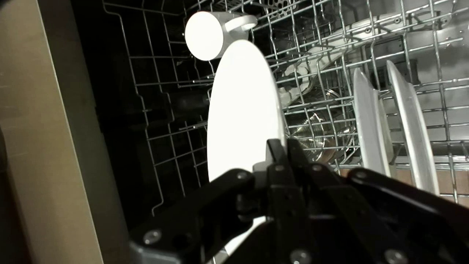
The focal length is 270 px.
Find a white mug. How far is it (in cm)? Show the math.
Position in the image: (215, 28)
Opposite edges: (184, 35), (247, 37)
Size in the image = √((247 - 184)² + (37 - 35)²) = 63 px
Physical size ≈ 11.7 cm
Depth = focal length × physical size / size in the image = 270 × 11.7 / 63 = 50.1 cm
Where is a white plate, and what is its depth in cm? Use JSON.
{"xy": [235, 145], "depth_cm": 27.5}
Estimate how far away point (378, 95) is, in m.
0.300
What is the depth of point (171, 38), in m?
0.629
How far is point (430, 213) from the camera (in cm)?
9.7
